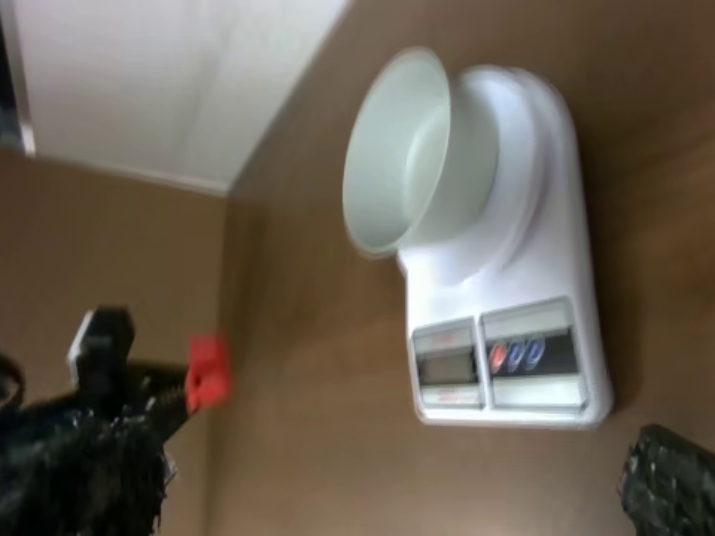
Q1. Going sideways, which direction moves the gripper toward the blue TARE button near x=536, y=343: right or left?
A1. Right.

Q2. Are the robot's fingers to the left of the scale near x=504, y=340?
A2. Yes.

